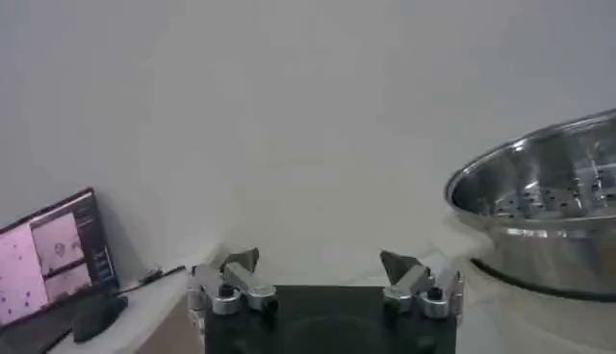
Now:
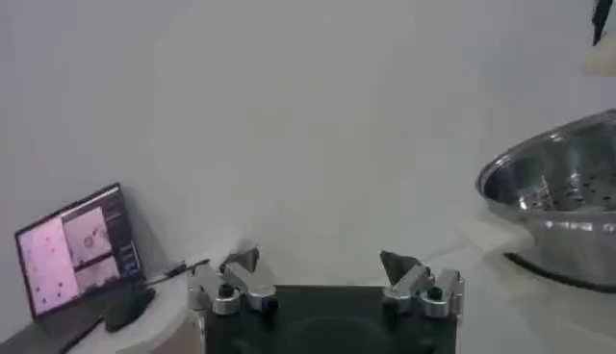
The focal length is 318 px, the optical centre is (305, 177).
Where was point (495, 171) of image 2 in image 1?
[462, 180]
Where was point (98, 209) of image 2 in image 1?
[70, 214]
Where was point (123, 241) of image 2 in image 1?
[96, 248]
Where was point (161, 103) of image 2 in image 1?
[136, 106]
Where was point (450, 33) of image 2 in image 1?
[424, 43]
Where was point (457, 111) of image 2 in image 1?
[431, 118]
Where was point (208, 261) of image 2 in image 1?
[183, 267]
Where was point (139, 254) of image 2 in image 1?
[112, 261]
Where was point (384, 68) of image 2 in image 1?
[360, 76]
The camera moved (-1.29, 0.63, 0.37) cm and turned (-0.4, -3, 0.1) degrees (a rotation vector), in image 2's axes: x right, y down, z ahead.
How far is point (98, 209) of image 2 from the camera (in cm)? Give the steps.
In image 1: (70, 214)
Lens distortion: small
With the camera's turn undone = (70, 214) rotated by (0.4, 3, -0.1) degrees = (95, 211)
Shift in x = 95 - 98 = -3 px, too small to triangulate
Depth: about 82.3 cm
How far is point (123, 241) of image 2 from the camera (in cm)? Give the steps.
In image 1: (96, 248)
Lens distortion: small
With the camera's turn undone = (96, 248) rotated by (0.4, 3, -0.1) degrees = (119, 244)
Shift in x = 119 - 123 = -4 px, too small to triangulate
Depth: about 80.2 cm
